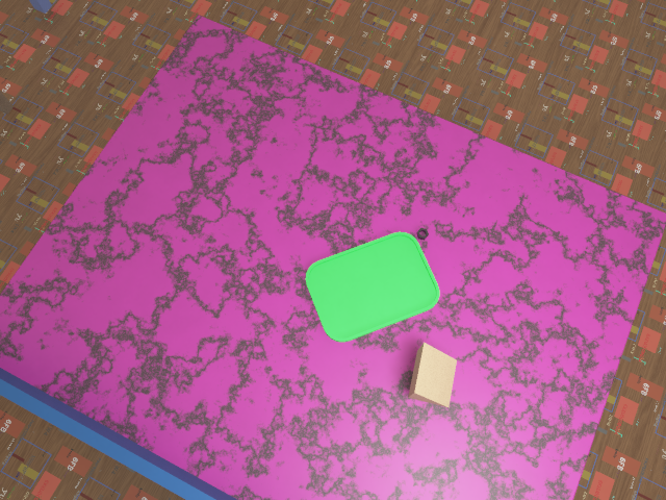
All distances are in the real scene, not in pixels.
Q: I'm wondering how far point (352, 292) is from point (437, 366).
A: roughly 20.6 centimeters
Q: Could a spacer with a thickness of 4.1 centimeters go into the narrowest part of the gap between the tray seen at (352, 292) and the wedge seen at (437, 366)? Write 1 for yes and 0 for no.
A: 1
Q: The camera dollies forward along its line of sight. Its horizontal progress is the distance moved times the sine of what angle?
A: roughly 19 deg
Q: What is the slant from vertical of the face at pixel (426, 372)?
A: roughly 41 deg
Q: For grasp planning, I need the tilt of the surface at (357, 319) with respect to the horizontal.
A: roughly 0 deg
